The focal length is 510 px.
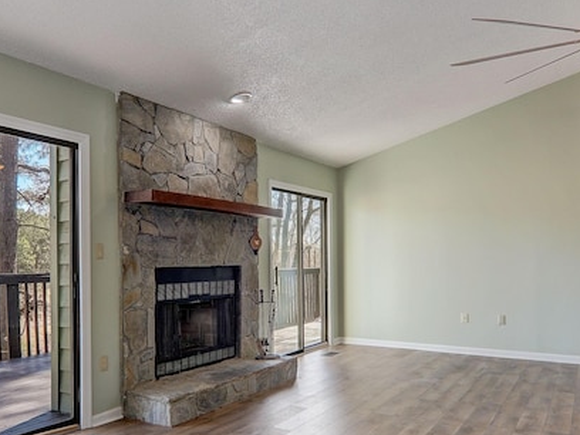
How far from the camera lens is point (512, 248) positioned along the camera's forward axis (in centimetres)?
636

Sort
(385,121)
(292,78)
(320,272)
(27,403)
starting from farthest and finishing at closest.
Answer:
1. (320,272)
2. (385,121)
3. (292,78)
4. (27,403)

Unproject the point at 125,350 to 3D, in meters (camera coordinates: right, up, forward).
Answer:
(-1.31, -1.06, 3.89)

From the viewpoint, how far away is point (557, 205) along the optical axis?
618cm

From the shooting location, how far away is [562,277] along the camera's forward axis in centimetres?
609

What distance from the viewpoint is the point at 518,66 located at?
208 inches

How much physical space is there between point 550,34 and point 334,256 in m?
3.75

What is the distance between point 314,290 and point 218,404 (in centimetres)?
311

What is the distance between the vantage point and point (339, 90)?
481 centimetres

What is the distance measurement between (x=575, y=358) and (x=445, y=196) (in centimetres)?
241

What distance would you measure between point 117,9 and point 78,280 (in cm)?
187

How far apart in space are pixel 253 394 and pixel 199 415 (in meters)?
0.72

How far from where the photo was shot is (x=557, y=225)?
20.2ft

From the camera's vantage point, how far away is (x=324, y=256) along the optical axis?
7.15 m

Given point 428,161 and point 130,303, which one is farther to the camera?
point 428,161

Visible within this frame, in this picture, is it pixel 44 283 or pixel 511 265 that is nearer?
pixel 44 283

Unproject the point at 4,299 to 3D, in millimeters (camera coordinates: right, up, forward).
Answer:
(-1943, -556, 3298)

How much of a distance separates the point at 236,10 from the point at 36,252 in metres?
2.17

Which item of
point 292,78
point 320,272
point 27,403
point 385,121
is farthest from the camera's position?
point 320,272

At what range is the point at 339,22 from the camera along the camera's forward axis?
3629 mm

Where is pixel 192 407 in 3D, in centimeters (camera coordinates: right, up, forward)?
(-75, -147, 378)

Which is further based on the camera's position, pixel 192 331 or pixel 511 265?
pixel 511 265

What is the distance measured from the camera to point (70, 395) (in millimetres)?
3610
